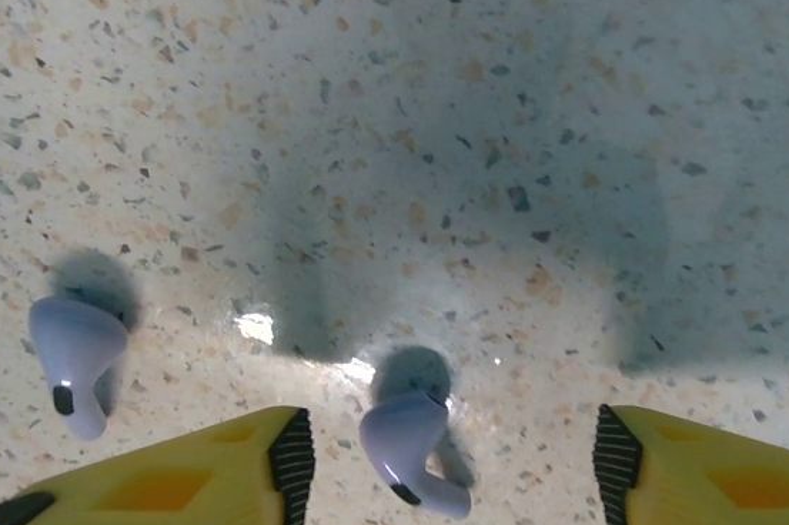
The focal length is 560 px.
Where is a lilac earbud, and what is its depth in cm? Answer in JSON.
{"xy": [411, 448], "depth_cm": 10.1}
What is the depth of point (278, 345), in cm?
10.5
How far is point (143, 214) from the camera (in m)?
0.097
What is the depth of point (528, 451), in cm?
11.2
